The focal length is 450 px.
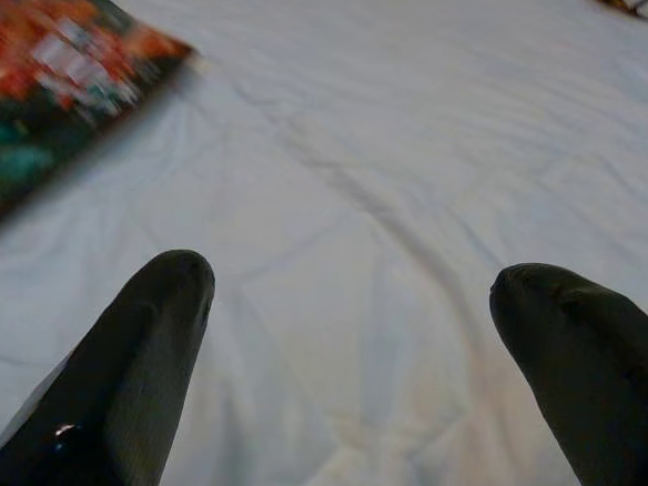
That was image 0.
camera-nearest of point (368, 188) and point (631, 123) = Point (368, 188).
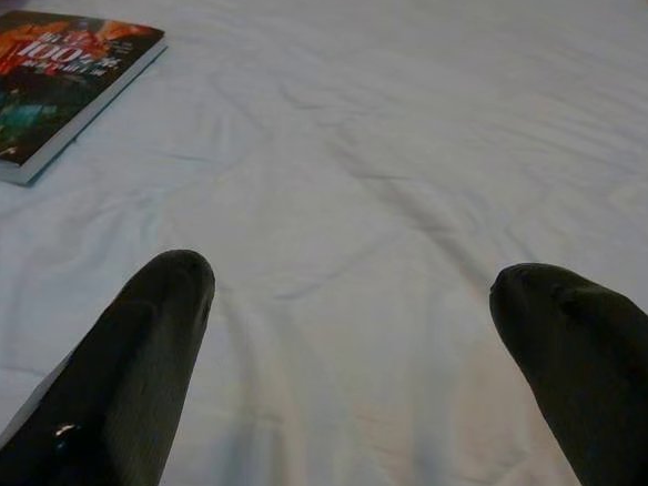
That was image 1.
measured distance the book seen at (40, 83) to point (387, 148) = 24.3 cm.
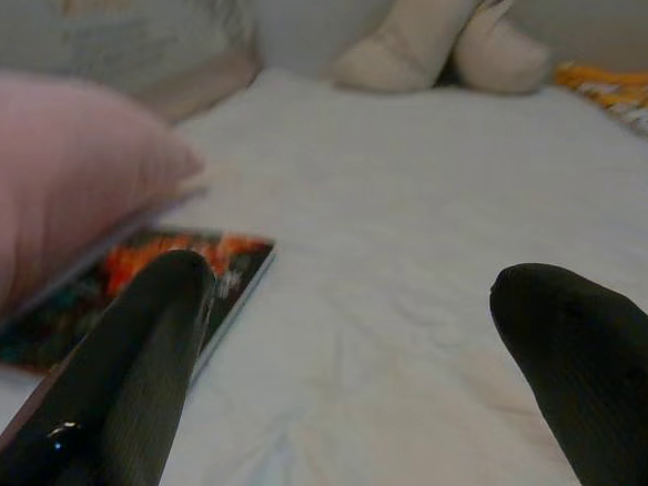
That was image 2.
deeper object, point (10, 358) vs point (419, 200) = Point (419, 200).
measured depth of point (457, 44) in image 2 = 98.5 cm.
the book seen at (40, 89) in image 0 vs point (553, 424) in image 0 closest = Point (553, 424) in image 0.
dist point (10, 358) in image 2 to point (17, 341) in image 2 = 1.7 cm.
